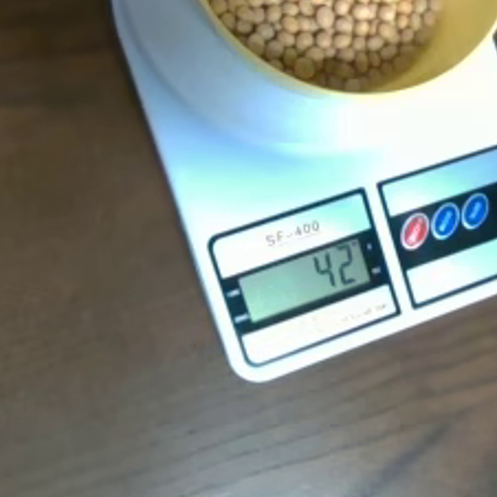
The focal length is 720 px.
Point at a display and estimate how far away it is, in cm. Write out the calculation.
Location: (313, 278)
Edge pixels: (246, 300), (363, 260)
Apparent span = sqrt((363 - 246)^2 + (300 - 260)^2) = 124 px
Actual span: about 5.0 cm
Depth = focal length * actual span / apparent span = 720 * 5.0 / 124 = 29.0 cm
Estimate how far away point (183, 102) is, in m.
0.265
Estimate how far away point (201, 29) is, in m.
0.230
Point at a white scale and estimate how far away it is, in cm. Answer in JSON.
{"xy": [361, 212], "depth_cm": 29.4}
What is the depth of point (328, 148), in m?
0.274
